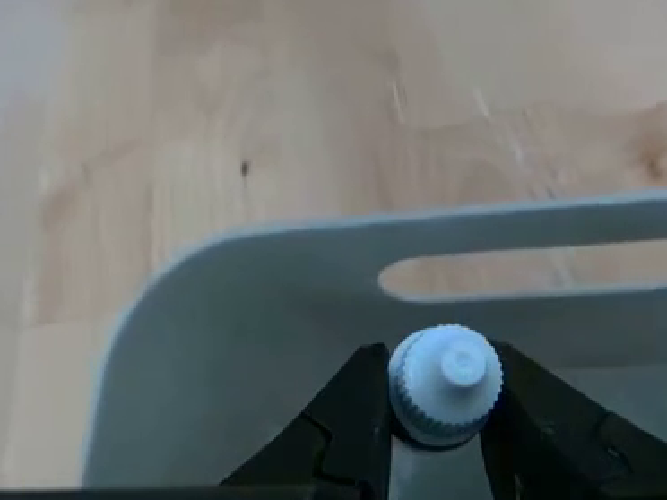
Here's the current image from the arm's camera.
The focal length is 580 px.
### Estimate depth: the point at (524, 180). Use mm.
174 millimeters

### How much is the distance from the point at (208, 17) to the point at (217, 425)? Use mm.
184 millimeters

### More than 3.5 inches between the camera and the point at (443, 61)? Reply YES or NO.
YES

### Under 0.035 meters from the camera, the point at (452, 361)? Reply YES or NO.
NO

